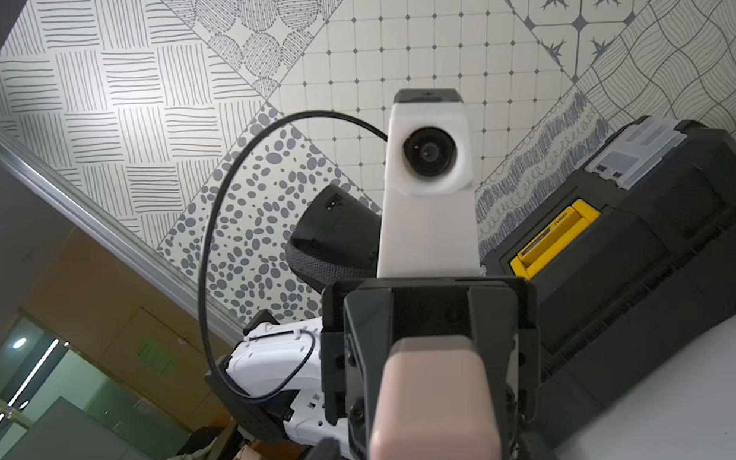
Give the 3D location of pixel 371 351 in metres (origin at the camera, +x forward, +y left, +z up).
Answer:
(0.144, -0.002, -0.041)

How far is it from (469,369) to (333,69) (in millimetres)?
608

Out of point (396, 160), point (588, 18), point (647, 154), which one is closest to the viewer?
point (396, 160)

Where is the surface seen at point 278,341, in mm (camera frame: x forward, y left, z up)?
(455, 94, -114)

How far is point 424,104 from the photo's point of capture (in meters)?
0.18

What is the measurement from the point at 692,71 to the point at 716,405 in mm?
489

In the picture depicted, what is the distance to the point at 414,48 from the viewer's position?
61.5 cm

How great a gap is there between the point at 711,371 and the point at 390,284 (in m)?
0.45

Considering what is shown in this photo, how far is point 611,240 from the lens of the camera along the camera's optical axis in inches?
15.68

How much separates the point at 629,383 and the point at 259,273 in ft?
1.97

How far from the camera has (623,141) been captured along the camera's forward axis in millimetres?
488

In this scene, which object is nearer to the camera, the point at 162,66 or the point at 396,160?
the point at 396,160

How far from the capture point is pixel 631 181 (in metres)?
0.41

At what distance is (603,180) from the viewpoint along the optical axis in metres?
0.47

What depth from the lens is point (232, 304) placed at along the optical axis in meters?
0.78

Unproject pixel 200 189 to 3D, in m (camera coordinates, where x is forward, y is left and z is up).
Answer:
(0.718, 0.274, 0.063)

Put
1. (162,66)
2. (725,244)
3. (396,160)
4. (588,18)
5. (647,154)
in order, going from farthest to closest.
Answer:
(162,66) > (588,18) > (647,154) > (725,244) > (396,160)

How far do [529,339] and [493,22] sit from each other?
550mm

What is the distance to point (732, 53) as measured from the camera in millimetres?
563

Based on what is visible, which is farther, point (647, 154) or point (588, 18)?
point (588, 18)

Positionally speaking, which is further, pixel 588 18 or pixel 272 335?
pixel 588 18

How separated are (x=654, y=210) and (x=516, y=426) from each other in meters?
0.34

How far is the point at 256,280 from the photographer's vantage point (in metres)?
0.76
